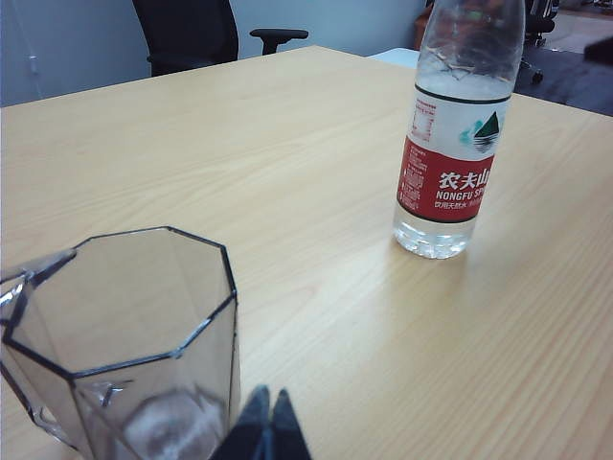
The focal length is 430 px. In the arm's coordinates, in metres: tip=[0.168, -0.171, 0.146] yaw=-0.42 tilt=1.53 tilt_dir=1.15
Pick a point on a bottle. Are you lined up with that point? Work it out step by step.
Bottle: pixel (460, 144)
Going straight down, the gripper lands: below the picture
Offset right in the picture ≈ 0.103 m
Offset up in the picture ≈ 0.218 m
Picture right, in the arm's axes = (cos(yaw), sin(yaw)) = (cos(-0.42), sin(-0.42)) = (0.913, -0.408)
Picture up, in the arm's axes = (-sin(yaw), cos(yaw)) = (0.408, 0.913)
Move = offset right × picture right + offset up × picture up = 0.103 × (0.913, -0.408) + 0.218 × (0.408, 0.913) = (0.183, 0.157) m
New position = tip + move = (0.168, -0.171) + (0.183, 0.157) = (0.351, -0.014) m
Length of the move = √(0.183² + 0.157²) = 0.241 m
Lined up (within 0.02 m)? 0.241 ≥ 0.02, so no
